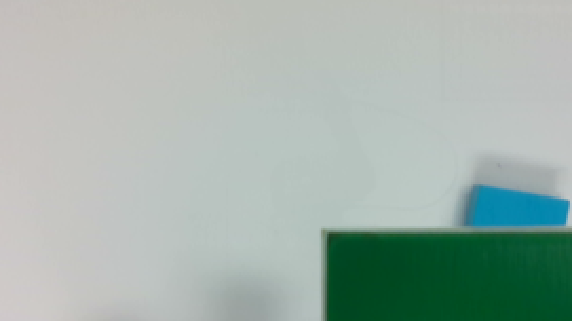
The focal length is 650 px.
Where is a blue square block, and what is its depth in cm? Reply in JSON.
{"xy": [497, 208], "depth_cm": 49.1}
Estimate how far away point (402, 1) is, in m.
0.505
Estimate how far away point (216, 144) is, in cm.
50.5
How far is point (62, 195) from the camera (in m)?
0.503
